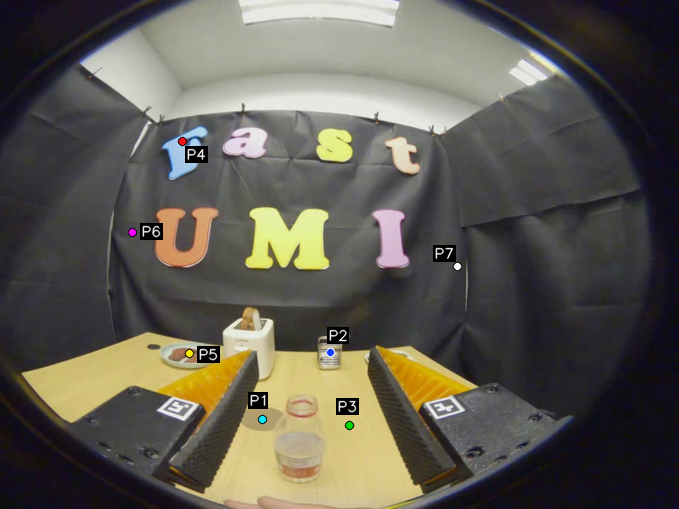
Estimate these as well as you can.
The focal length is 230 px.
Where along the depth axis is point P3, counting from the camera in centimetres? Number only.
34.6
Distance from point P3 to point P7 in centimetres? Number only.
99.5
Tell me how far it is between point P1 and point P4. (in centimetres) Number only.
144.4
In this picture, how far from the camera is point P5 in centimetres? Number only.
55.8
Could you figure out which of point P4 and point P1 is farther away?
point P4
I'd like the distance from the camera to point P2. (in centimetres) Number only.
65.8
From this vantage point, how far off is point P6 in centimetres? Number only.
76.6
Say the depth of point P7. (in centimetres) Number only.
108.5
